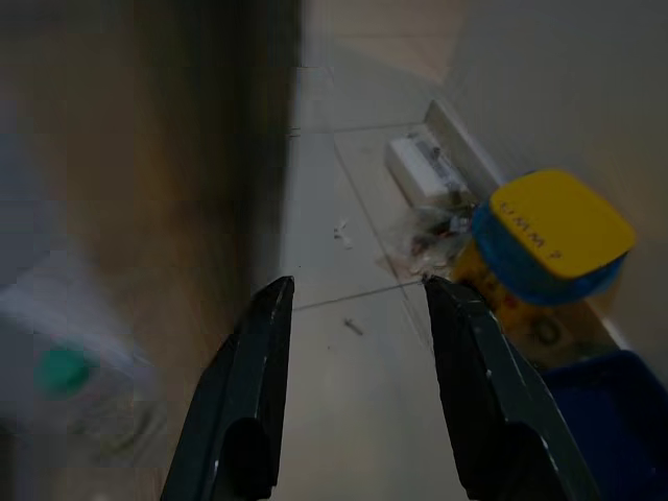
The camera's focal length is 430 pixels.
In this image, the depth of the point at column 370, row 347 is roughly 90cm.
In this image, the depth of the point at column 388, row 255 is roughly 105cm.
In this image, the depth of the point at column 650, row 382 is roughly 83cm.
